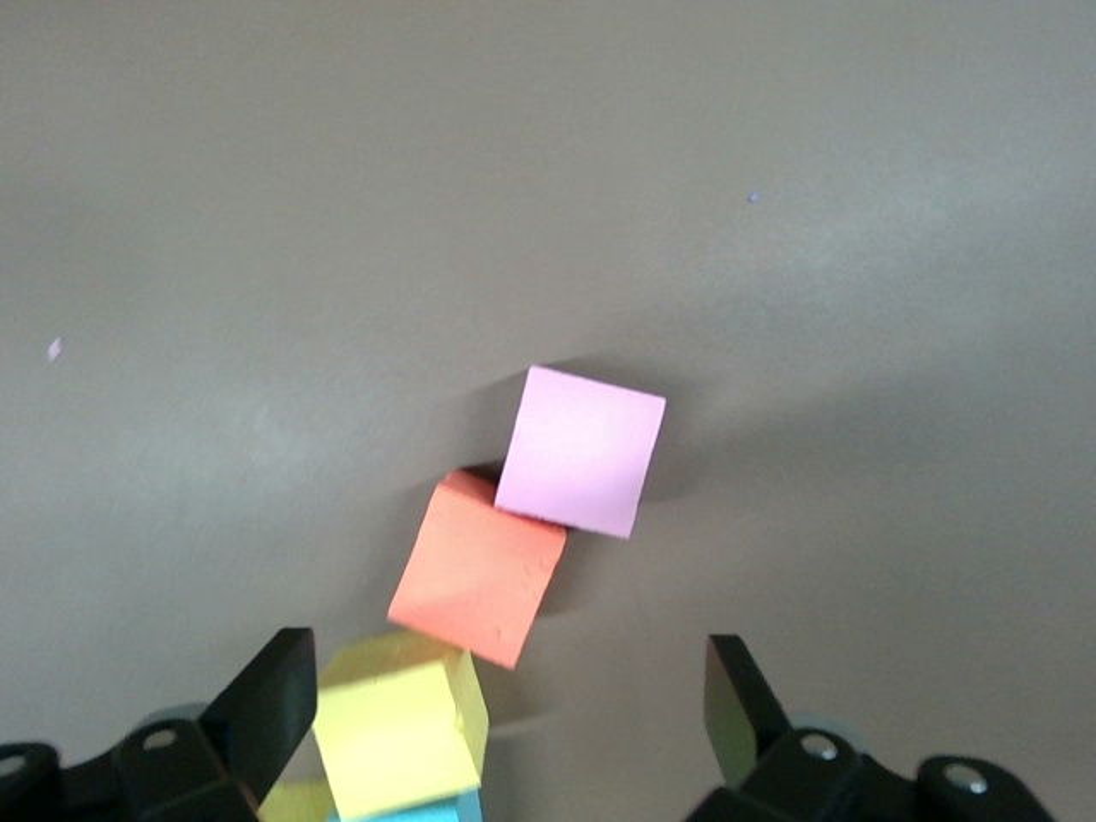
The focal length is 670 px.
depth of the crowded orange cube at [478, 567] It's 11.2 in away.
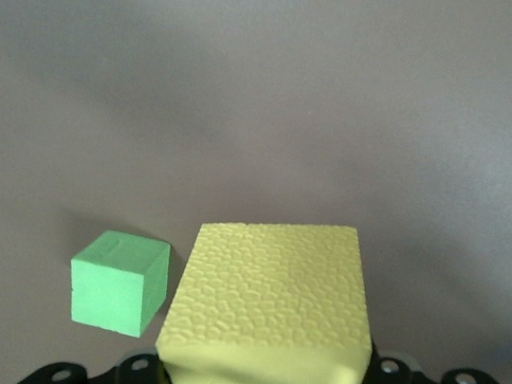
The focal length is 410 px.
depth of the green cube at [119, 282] It's 12.8 in away.
